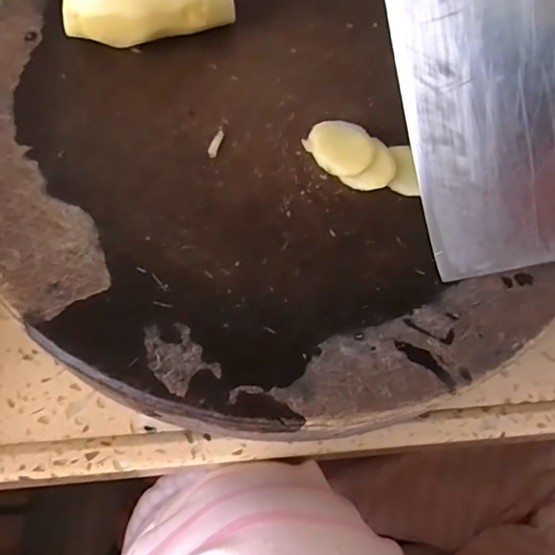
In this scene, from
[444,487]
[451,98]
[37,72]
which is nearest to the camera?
[451,98]

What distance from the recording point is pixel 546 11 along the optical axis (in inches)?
6.79

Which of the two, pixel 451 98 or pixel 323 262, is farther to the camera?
pixel 323 262

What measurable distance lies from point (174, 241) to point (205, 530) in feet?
0.378

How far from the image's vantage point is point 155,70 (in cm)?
25.7

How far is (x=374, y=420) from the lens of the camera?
0.627 ft

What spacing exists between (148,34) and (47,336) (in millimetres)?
156

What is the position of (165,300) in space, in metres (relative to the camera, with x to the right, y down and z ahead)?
(-0.046, 0.010, 0.202)

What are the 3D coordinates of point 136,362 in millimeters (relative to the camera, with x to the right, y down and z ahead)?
(-55, 33, 190)

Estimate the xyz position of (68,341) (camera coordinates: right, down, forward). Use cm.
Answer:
(-8.2, 2.5, 19.2)

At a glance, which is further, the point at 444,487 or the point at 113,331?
the point at 444,487

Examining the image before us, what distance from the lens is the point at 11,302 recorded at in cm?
19.5

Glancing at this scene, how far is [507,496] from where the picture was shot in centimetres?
49.5

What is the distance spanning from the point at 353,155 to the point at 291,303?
0.262 feet

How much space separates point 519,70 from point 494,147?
2.8cm

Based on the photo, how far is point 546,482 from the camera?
0.473 meters

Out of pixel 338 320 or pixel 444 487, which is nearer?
pixel 338 320

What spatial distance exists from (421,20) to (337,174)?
0.241 ft

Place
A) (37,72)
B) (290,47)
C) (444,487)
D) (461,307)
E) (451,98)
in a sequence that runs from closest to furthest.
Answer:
1. (451,98)
2. (461,307)
3. (37,72)
4. (290,47)
5. (444,487)

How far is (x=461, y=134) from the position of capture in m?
0.193

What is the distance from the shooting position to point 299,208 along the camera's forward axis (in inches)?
8.97

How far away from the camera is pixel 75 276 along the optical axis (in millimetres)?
203

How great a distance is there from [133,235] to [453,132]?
5.47 inches
